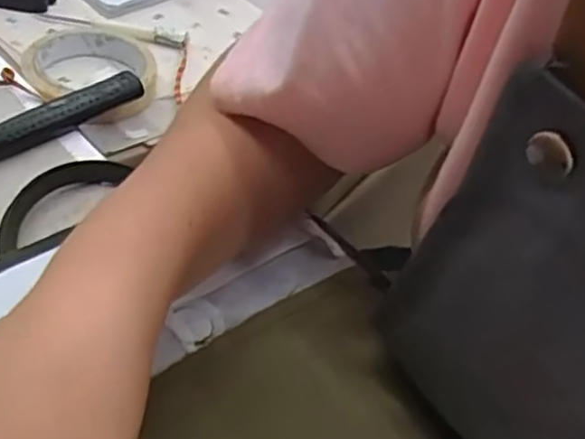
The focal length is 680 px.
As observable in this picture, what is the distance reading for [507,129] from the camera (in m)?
0.214

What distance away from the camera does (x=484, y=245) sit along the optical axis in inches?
9.07

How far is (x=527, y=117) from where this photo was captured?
0.209m

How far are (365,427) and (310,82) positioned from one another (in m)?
0.150

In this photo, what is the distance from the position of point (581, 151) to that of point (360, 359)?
6.37 inches

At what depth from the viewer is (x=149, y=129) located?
0.463 m

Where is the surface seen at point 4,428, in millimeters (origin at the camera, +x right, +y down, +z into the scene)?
(-87, 63, 189)

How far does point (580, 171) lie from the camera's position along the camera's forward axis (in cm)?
20.0

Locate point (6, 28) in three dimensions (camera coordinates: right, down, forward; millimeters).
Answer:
(-232, -155, 530)

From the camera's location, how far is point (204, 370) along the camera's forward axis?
11.72 inches

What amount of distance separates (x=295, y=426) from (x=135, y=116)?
27.0cm

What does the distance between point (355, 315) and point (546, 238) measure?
5.70 inches

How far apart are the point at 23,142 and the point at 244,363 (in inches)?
7.67

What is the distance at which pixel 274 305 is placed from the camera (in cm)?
33.3

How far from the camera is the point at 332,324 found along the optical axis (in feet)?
1.109

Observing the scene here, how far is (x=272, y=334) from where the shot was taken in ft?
1.059

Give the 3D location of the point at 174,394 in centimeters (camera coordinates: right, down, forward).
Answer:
(-5.1, 7.5, 28.3)
